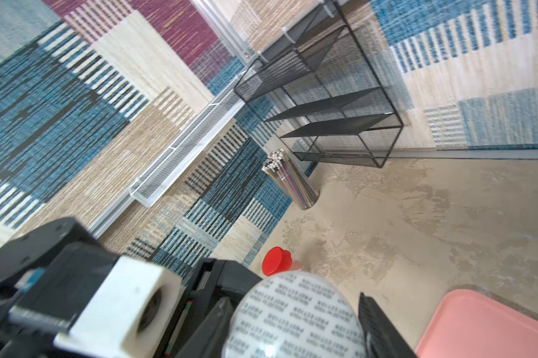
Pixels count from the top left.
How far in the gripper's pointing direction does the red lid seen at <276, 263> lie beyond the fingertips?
Roughly 30.9cm ahead of the tips.

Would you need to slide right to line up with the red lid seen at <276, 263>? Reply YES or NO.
NO

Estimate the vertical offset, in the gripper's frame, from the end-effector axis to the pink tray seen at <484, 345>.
Shift 21.5cm down.

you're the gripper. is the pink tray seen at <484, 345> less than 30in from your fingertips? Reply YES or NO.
YES

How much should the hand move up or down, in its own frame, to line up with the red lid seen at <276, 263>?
The gripper should go 27.6cm down.

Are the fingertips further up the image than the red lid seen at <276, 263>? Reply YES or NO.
NO.

